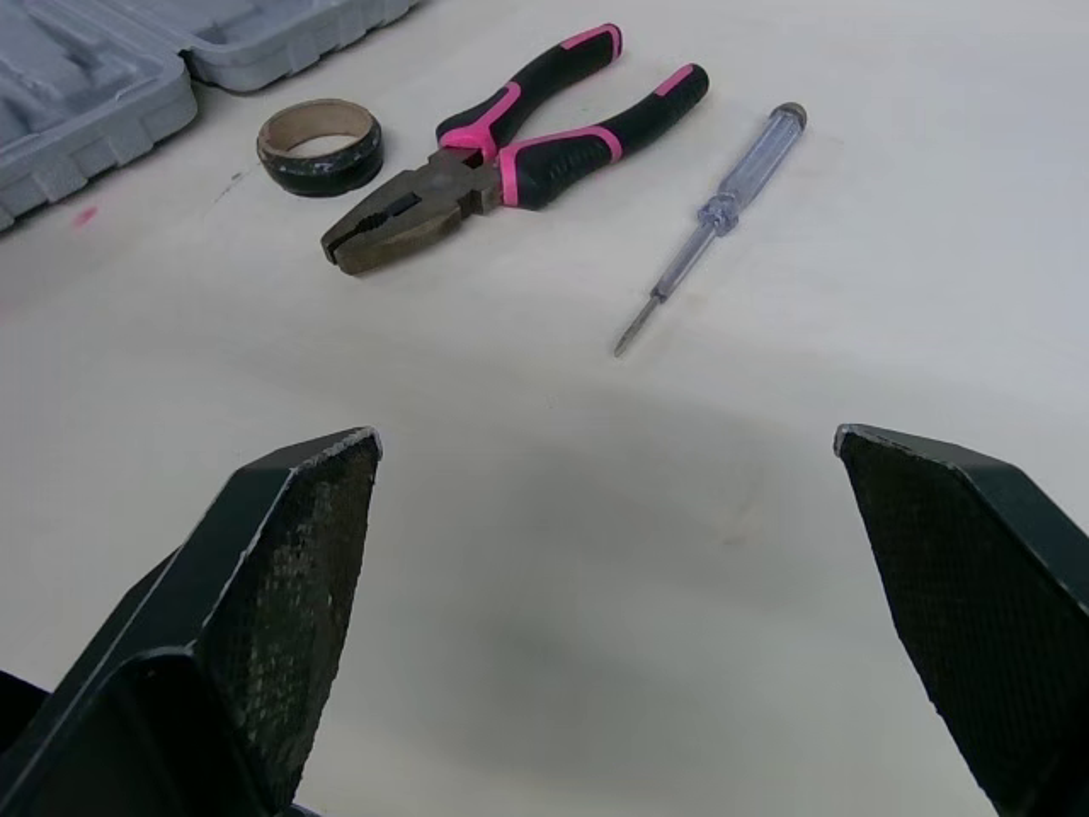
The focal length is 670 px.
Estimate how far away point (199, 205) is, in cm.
21.9
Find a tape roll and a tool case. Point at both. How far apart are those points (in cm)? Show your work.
Tape roll: pixel (346, 169), depth ≈ 22.1 cm
Tool case: pixel (96, 72), depth ≈ 24.2 cm
Difference in the image plane ≈ 10.9 cm
Depth difference = 24.2 - 22.1 = 2.1 cm
Straight-line distance = sqrt(difference in the image plane^2 + depth difference^2) = sqrt(10.9^2 + 2.1^2) = 11.1 cm
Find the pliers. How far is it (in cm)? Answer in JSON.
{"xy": [478, 171], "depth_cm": 21.3}
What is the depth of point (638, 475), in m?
0.161
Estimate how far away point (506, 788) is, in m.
0.115
